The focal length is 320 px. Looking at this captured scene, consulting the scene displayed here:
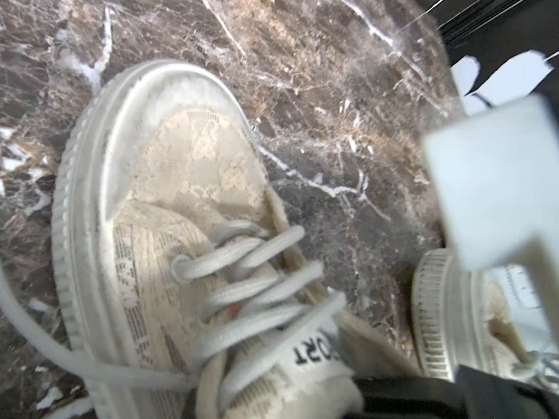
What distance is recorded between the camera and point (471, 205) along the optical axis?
0.075 meters

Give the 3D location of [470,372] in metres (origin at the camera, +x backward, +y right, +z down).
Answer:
(-0.119, 0.060, 0.050)

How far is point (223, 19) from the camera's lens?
0.243m

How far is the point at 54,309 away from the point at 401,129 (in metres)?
0.405

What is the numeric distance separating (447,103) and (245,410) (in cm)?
61.8

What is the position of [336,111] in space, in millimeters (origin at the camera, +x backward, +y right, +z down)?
(-323, 49, -86)

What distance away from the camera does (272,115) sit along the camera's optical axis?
25.1cm

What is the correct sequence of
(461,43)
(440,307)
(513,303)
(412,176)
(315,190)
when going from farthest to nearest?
(461,43) → (412,176) → (513,303) → (440,307) → (315,190)

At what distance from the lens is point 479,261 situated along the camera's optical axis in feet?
0.248

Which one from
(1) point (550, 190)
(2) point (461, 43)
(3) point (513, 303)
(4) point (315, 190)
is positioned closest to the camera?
(1) point (550, 190)

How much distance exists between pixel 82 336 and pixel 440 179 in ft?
0.383

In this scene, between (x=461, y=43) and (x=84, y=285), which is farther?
(x=461, y=43)

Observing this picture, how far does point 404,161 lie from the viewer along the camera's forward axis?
0.400 metres

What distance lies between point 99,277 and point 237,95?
0.164 metres

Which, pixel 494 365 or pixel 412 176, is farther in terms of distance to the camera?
pixel 412 176

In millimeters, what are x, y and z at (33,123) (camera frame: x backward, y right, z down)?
(-123, -109, -36)

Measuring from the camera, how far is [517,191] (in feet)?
0.236

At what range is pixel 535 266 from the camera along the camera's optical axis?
0.073 metres

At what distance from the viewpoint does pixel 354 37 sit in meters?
0.408

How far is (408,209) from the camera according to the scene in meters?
0.370

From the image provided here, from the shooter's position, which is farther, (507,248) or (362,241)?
(362,241)

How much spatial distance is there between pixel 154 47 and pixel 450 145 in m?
0.176

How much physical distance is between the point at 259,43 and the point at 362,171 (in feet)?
0.471
